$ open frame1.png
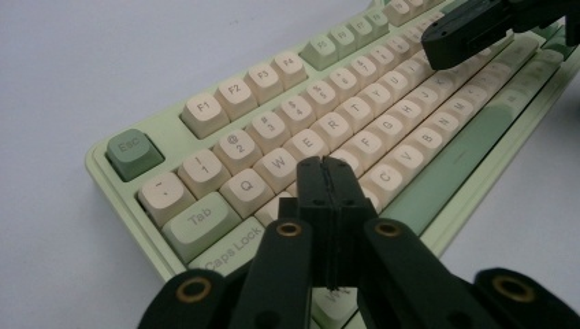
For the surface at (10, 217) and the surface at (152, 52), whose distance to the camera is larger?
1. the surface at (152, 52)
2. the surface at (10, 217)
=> 1
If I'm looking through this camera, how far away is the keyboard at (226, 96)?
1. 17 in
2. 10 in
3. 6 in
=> 3
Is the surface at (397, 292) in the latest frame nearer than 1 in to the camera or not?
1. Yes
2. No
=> 2
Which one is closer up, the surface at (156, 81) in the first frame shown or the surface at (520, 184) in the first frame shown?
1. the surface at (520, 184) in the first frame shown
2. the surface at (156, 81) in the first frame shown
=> 1
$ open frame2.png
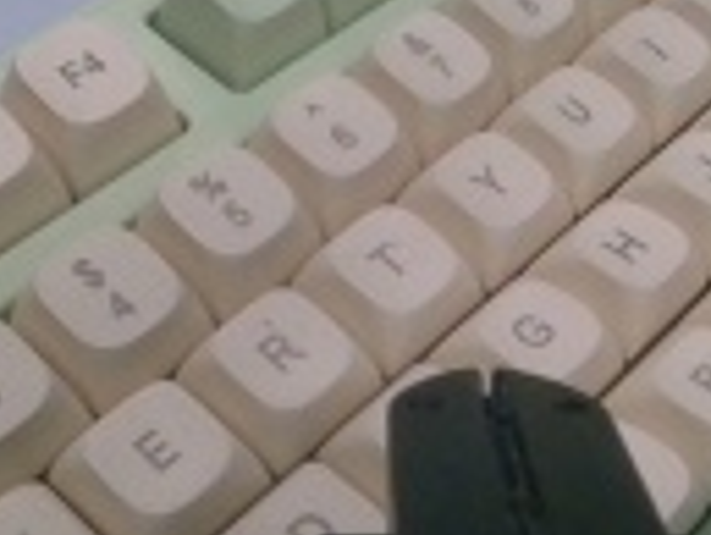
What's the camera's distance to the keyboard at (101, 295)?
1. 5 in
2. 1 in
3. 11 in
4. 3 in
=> 1
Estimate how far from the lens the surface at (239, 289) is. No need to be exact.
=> 6 in
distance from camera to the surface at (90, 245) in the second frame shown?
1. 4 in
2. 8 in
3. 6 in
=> 3
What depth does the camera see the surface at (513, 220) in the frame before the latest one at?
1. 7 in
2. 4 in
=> 1
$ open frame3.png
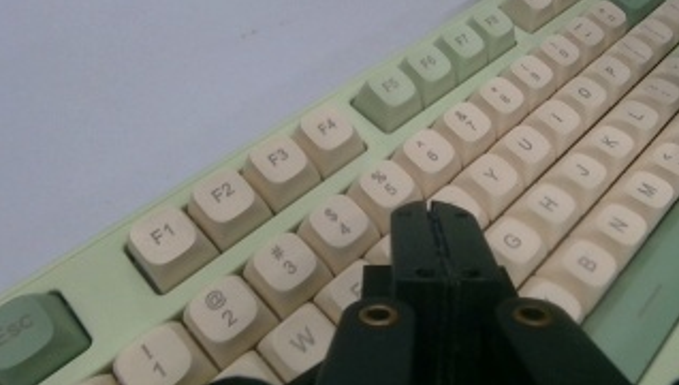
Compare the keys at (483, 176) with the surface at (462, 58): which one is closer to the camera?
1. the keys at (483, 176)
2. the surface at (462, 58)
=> 1
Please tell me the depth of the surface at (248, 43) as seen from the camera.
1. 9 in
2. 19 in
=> 1
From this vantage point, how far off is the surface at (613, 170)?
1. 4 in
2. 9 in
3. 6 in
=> 3
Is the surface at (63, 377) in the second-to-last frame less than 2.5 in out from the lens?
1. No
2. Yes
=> 1
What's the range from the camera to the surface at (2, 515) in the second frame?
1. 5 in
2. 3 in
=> 1
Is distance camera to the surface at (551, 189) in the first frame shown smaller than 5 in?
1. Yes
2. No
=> 2
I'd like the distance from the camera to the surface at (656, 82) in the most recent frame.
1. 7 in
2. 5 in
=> 1
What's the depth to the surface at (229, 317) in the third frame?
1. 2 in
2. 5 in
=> 2
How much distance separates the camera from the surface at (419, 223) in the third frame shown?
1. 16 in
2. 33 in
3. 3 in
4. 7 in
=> 3
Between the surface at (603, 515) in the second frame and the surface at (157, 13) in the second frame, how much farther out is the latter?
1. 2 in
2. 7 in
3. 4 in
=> 3
